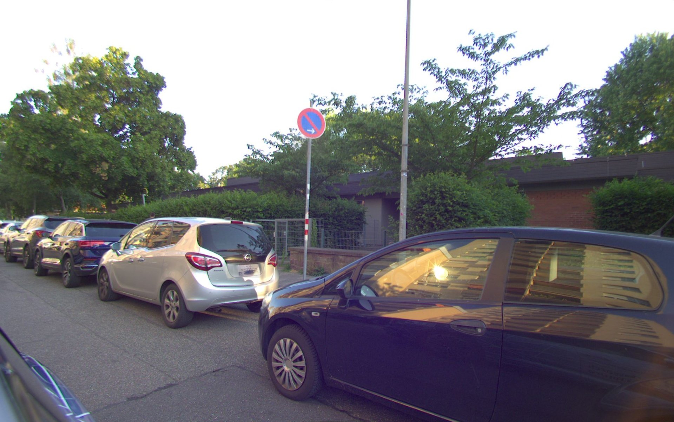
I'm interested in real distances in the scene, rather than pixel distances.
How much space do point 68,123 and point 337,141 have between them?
60.9ft

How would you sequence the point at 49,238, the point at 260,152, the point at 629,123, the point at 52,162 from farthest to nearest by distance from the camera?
the point at 629,123
the point at 52,162
the point at 260,152
the point at 49,238

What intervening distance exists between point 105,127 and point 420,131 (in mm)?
21250

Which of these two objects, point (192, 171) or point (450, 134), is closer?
point (450, 134)

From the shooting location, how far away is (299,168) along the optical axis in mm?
17153

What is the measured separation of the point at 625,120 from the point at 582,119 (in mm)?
36321

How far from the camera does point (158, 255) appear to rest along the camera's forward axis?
5304 mm

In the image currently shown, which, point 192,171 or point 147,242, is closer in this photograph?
point 147,242

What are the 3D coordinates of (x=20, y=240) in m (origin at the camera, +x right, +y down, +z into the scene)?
(-10.40, 0.98, 11.68)

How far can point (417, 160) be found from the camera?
12924 mm

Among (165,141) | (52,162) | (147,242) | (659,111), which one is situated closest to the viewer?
(147,242)

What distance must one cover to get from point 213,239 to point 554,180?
14.9 m

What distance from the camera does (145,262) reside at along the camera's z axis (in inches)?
214

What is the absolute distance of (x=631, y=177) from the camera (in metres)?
11.2

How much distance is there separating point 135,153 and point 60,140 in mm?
5806

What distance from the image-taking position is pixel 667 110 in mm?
34125

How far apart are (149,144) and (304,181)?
1429cm

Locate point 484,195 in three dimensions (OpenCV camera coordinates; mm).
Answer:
(3702, -330, 8507)

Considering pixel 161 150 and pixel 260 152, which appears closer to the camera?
pixel 260 152

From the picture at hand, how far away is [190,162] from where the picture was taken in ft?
92.1

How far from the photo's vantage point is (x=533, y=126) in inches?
415

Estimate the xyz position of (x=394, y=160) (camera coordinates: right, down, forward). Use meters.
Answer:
(2.26, -1.73, 12.68)

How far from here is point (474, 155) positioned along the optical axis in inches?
411
